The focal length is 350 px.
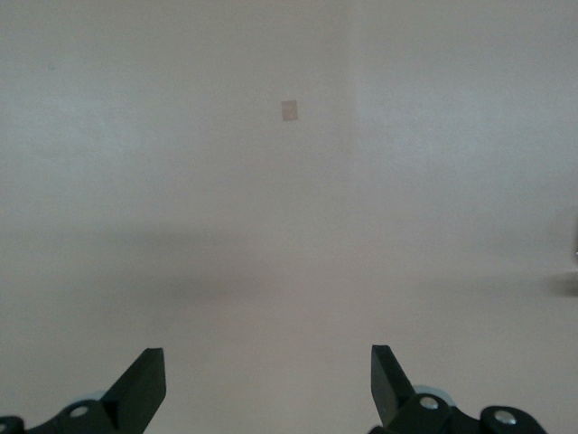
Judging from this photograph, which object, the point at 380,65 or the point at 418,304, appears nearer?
the point at 380,65

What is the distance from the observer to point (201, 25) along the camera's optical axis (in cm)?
52.0

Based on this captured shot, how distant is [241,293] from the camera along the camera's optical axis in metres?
0.57

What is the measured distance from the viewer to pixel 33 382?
0.60m

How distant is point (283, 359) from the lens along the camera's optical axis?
590 millimetres

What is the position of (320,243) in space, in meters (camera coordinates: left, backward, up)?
(-0.045, -0.562, -0.036)

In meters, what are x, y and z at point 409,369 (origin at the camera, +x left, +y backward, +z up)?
(-0.199, -0.589, -0.251)

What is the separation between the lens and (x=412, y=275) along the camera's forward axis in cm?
56.7

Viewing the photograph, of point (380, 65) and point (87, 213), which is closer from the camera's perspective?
point (380, 65)

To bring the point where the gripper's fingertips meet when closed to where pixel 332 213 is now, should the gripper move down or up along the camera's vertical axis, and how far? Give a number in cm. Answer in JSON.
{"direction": "up", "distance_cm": 7.3}

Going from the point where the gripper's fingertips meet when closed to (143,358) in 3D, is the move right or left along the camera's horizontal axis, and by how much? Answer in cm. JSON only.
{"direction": "left", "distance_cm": 5.0}

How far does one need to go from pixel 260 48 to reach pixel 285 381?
53.8 centimetres

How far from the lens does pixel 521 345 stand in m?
0.58

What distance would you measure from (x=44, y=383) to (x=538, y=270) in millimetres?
855

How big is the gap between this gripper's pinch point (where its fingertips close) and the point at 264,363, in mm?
465

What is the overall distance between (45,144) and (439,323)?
698 mm

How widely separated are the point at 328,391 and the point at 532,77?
0.59 m

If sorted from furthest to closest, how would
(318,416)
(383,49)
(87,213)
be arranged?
(318,416) → (87,213) → (383,49)

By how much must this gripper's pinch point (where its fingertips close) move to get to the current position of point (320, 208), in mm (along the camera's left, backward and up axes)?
(-55, -391, 82)

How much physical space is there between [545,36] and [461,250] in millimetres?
341

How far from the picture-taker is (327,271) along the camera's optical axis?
0.57m

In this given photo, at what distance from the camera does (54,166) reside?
552 mm

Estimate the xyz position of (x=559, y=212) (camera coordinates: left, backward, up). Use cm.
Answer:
(-42.5, -55.1, 1.4)

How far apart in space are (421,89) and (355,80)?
10.1 cm

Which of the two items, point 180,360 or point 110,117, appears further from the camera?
point 180,360

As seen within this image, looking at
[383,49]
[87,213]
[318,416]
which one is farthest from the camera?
[318,416]

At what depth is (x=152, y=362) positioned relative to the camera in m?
0.14
